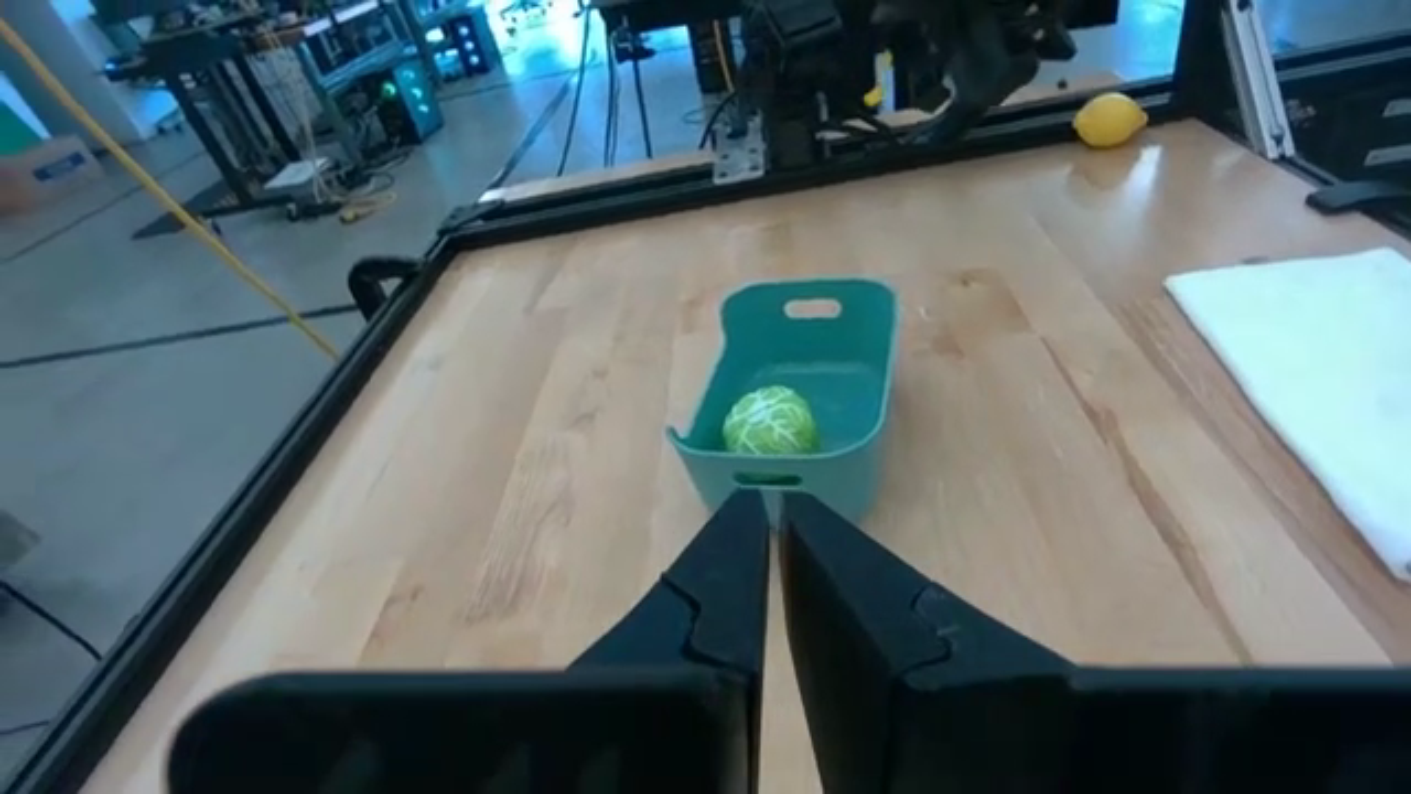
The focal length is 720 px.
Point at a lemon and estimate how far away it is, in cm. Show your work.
Pixel: (1110, 120)
Opposite edges: (1089, 101), (1128, 140)
Span in the image = sqrt((1128 - 1089)**2 + (140 - 101)**2) = 55 px
True span ~ 4.8 cm
Distance = focal length * true span / span in the image = 720 * 4.8 / 55 = 62.8 cm
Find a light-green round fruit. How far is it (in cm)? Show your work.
Pixel: (772, 428)
Opposite edges: (726, 420), (814, 420)
Span in the image = 814 - 726 = 88 px
True span ~ 4.5 cm
Distance = focal length * true span / span in the image = 720 * 4.5 / 88 = 36.8 cm
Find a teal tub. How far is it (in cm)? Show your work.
Pixel: (810, 329)
Opposite edges: (709, 385), (886, 406)
Span in the image = sqrt((886 - 709)**2 + (406 - 385)**2) = 178 px
True span ~ 10.3 cm
Distance = focal length * true span / span in the image = 720 * 10.3 / 178 = 41.7 cm
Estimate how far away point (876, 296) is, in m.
0.406
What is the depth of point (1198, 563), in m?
0.294
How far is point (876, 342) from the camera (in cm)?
42.4
